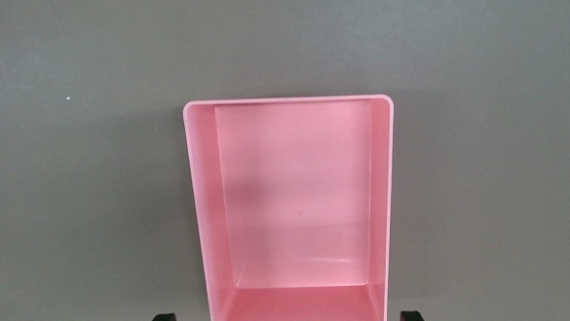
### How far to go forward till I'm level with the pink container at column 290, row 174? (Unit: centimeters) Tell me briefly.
39.6 centimetres along the approach axis.

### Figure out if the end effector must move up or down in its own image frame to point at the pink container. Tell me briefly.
Up, in its own frame.

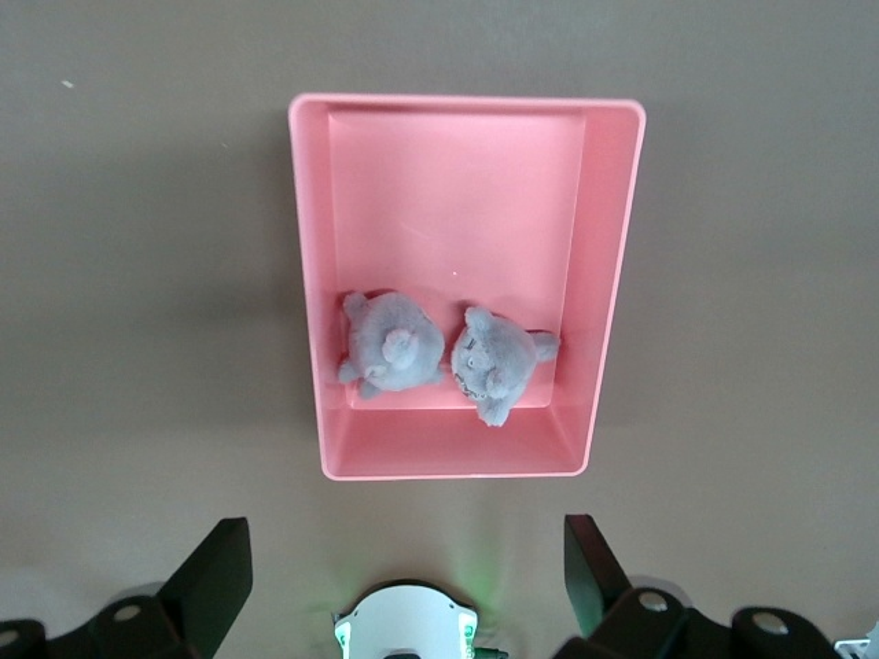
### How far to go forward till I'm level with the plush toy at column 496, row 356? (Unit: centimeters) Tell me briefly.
30.5 centimetres along the approach axis.

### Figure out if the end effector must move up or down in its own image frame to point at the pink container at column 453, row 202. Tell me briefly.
Up, in its own frame.

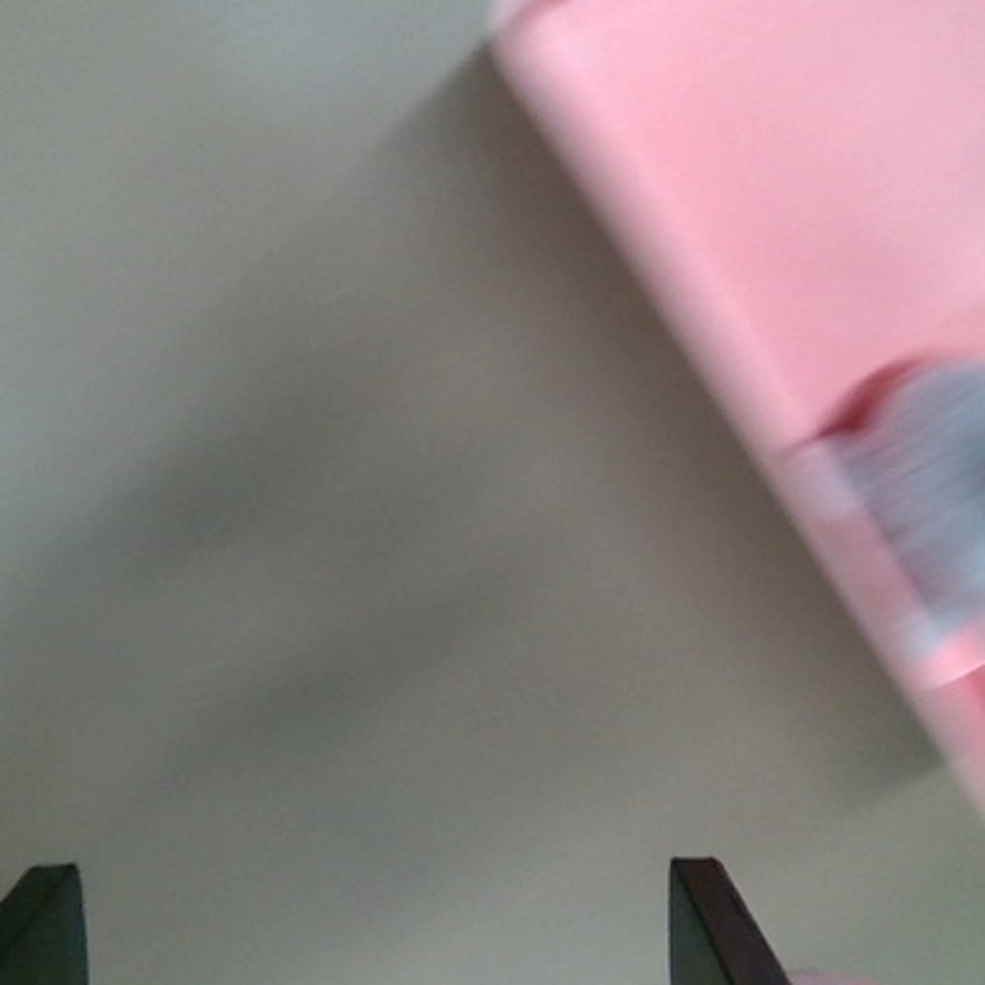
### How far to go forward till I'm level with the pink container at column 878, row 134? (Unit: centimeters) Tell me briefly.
15.7 centimetres along the approach axis.

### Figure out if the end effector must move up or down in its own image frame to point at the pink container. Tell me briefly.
Up, in its own frame.

